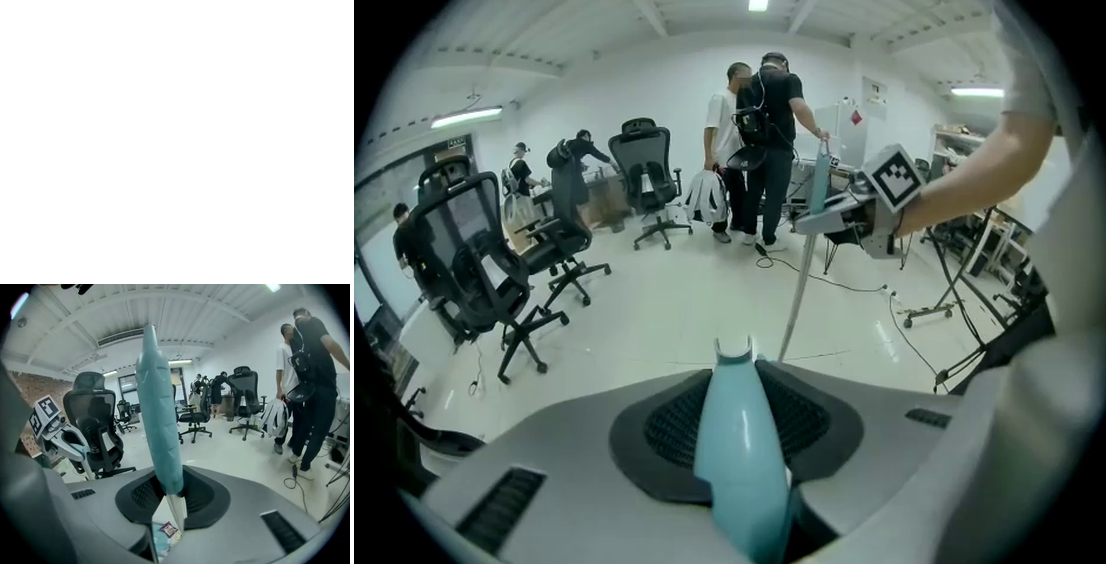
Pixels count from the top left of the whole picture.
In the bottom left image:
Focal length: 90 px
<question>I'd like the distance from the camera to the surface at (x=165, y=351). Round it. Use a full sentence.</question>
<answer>The surface at (x=165, y=351) appears at a camera distance of 2.7 m.</answer>
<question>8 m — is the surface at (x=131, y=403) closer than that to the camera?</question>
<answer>yes</answer>
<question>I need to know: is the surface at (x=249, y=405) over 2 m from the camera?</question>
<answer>no</answer>
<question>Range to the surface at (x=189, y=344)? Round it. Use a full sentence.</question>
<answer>The camera sees the surface at (x=189, y=344) at a depth of 2.3 m.</answer>
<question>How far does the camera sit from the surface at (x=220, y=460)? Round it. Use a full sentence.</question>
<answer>The surface at (x=220, y=460) is at a depth of 0.9 m.</answer>
